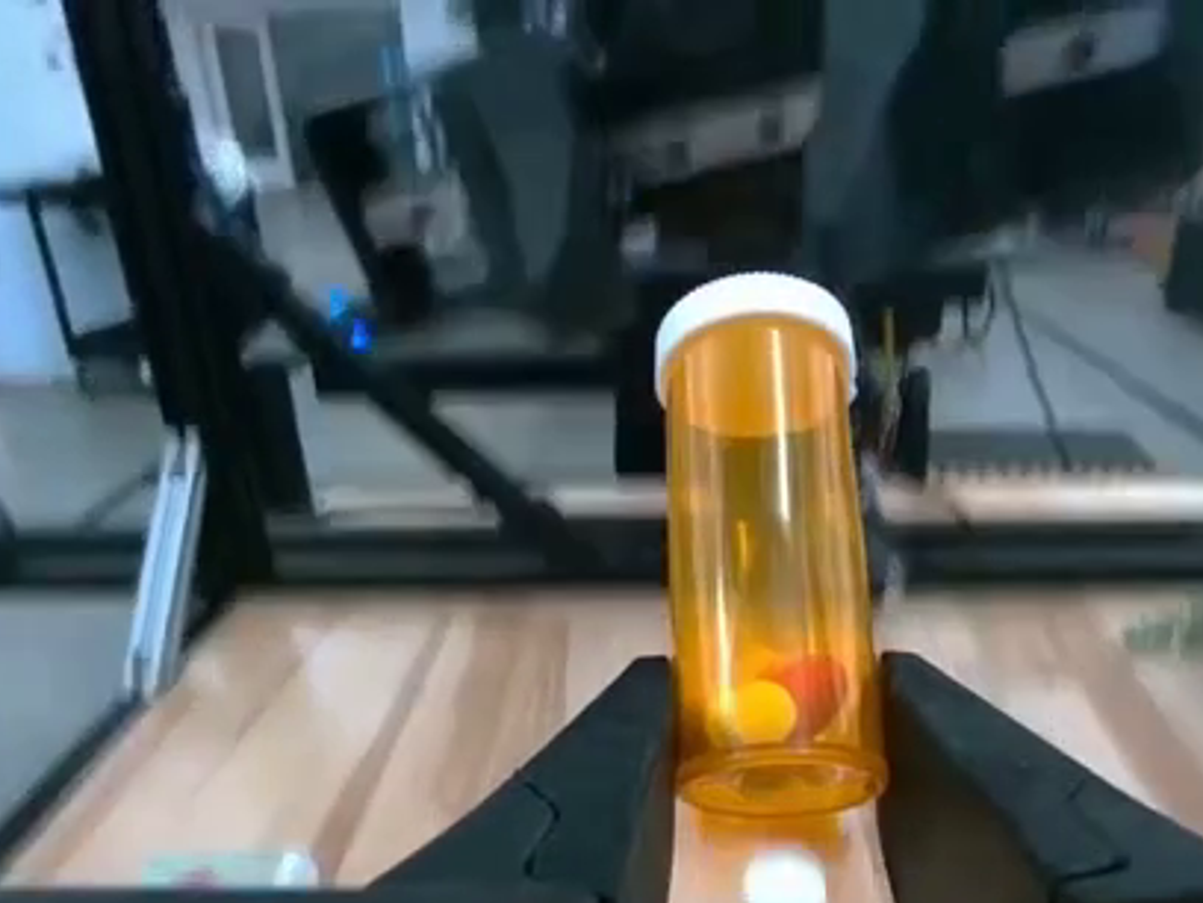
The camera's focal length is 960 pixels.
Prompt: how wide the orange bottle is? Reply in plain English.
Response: roughly 2.3 cm

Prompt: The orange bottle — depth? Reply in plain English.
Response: Its depth is about 10.7 cm.

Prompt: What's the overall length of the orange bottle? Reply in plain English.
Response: It measures roughly 6.7 cm.

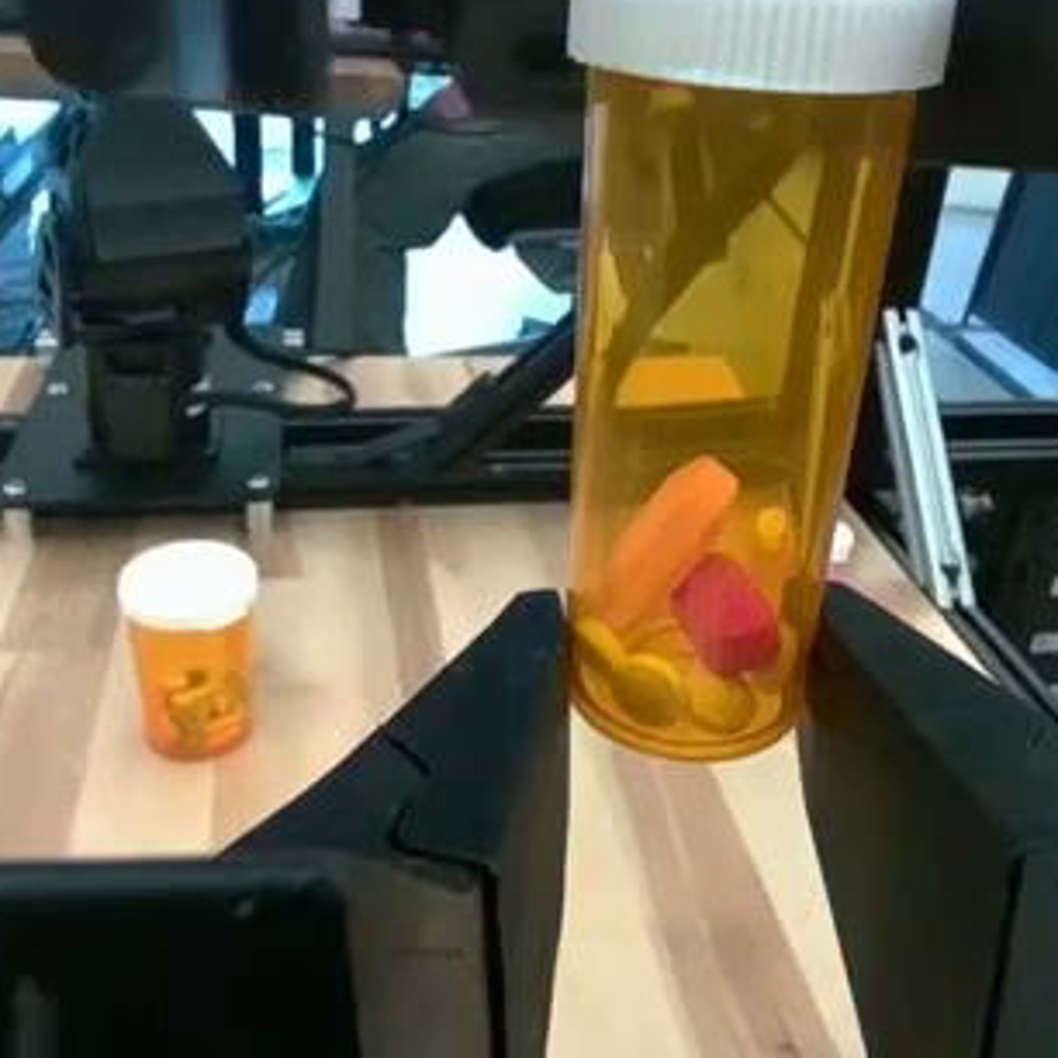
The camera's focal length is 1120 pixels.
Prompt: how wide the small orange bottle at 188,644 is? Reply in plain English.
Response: roughly 4.0 cm

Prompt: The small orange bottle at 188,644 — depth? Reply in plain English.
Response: Its depth is about 37.5 cm.

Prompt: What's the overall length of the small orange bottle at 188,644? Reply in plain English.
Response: It measures roughly 7.7 cm.

